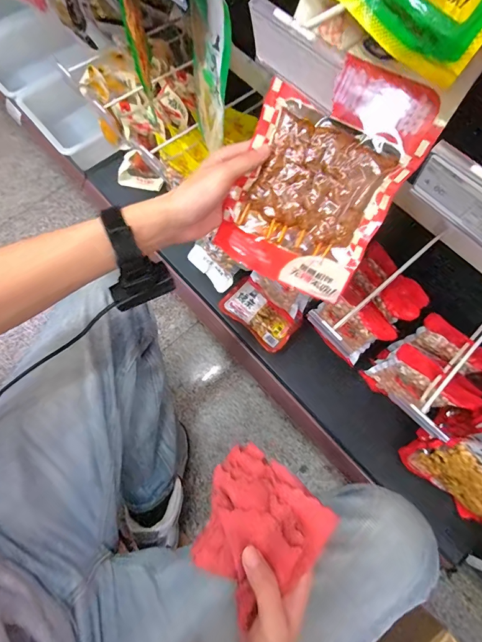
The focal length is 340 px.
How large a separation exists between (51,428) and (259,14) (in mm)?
469

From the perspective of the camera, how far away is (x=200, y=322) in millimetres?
902

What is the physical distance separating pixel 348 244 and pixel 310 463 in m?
0.595

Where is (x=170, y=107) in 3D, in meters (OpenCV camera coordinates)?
(-0.138, -0.418, 0.675)

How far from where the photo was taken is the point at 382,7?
227 mm

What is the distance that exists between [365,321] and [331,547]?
0.320 metres

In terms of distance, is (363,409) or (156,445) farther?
(363,409)

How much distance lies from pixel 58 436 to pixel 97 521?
11.8 centimetres

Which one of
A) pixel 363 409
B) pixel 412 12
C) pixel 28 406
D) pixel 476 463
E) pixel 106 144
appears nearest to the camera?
pixel 412 12

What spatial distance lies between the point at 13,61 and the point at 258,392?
120.2cm

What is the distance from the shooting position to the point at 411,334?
1.979 feet

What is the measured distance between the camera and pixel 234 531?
315 millimetres

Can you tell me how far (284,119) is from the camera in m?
0.340

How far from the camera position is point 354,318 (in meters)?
0.564

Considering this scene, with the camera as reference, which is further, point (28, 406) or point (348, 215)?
point (28, 406)

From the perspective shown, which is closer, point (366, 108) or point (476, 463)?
point (366, 108)

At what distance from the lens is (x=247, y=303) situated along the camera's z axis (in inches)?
29.22

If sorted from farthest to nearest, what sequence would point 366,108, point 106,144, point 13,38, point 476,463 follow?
point 13,38 > point 106,144 > point 476,463 > point 366,108

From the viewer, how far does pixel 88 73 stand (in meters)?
0.657

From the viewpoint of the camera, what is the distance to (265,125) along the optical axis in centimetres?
34.7

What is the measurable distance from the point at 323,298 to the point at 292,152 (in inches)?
6.18

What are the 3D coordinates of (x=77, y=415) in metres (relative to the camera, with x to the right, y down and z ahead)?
(-0.213, 0.123, 0.449)

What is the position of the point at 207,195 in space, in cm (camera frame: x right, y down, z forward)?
(-3.3, -12.4, 33.9)
